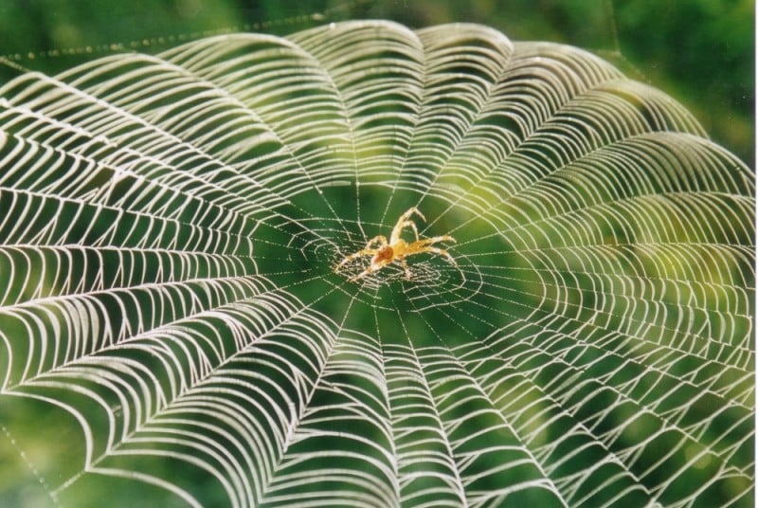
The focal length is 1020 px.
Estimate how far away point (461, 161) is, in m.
0.207
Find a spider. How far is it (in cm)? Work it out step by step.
Pixel: (397, 247)
Opposite edges: (334, 267), (451, 236)
Span in pixels = √((451 - 334)² + (267 - 236)²) = 121 px
Real span ≈ 2.5 cm
Distance = focal length · real span / span in pixels = 1020 · 2.5 / 121 = 21.1 cm
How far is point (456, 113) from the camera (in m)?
0.200
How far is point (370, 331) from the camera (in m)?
0.205
